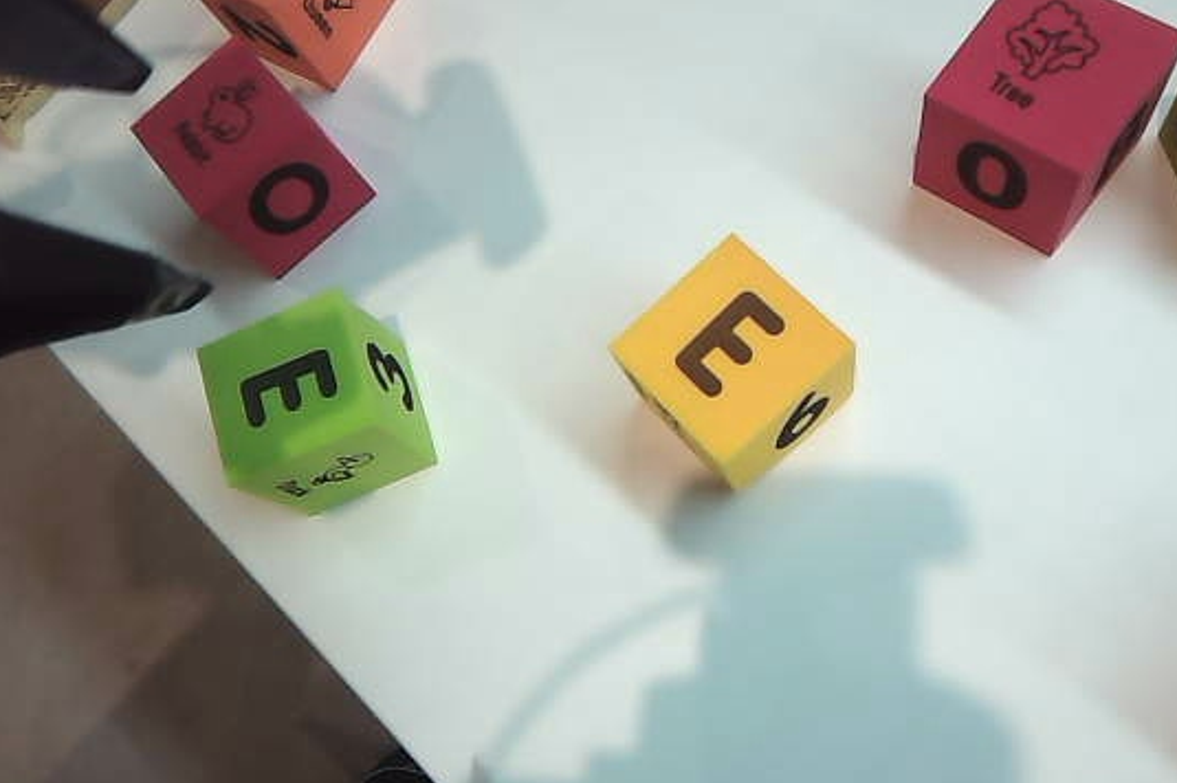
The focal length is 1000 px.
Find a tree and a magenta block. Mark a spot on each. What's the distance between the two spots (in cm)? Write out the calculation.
Tree: at (1046, 104), depth ~ 27.7 cm
Magenta block: at (254, 159), depth ~ 33.8 cm
Difference in the image plane ~ 24.0 cm
Depth difference = 33.8 - 27.7 = 6.1 cm
Distance = sqrt(difference in the image plane**2 + depth difference**2) = sqrt(24.0**2 + 6.1**2) = 24.8 cm
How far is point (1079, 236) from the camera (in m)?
0.32
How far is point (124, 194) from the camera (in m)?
0.41
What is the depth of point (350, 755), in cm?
113.0
